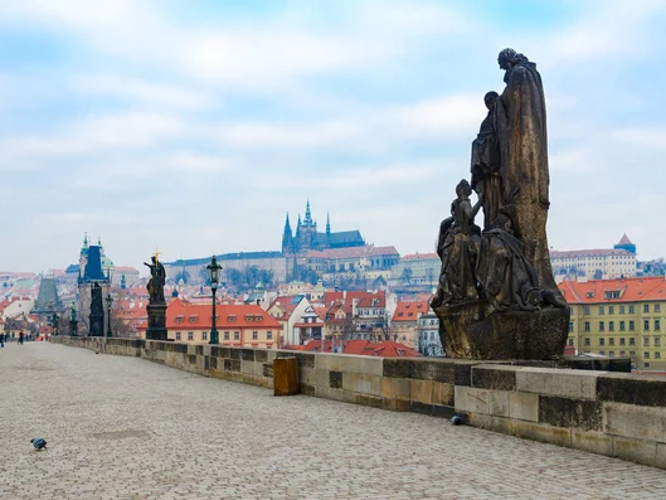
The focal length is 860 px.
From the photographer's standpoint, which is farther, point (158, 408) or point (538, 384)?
point (158, 408)

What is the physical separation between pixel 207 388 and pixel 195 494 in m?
9.99

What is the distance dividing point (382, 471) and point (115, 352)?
30.7 metres

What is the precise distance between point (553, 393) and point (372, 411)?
3.45m

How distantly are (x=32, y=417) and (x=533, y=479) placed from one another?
23.4 feet

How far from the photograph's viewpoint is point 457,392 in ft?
30.6

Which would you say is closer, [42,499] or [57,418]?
[42,499]

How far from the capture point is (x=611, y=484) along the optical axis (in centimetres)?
603

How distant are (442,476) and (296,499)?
127cm

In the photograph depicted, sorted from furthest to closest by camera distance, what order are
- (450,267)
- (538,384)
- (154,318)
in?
1. (154,318)
2. (450,267)
3. (538,384)

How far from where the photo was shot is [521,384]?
8.20 m

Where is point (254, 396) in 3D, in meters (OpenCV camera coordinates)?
(-1.26, 2.35, 13.82)

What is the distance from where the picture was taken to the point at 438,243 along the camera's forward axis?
35.8ft

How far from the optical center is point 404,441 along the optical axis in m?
8.13

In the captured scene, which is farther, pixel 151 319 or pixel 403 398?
pixel 151 319

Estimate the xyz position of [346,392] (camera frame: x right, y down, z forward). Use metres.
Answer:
(0.19, 2.00, 12.08)

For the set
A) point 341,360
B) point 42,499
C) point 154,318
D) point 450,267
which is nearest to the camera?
point 42,499

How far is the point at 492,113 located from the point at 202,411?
5483mm

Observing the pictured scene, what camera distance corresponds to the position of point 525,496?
5.70m

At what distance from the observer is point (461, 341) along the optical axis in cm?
1017

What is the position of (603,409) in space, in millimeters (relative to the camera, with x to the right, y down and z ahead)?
(2229, 1317, 7124)

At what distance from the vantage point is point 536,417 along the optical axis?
7.97 meters

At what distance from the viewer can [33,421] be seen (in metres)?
10.6
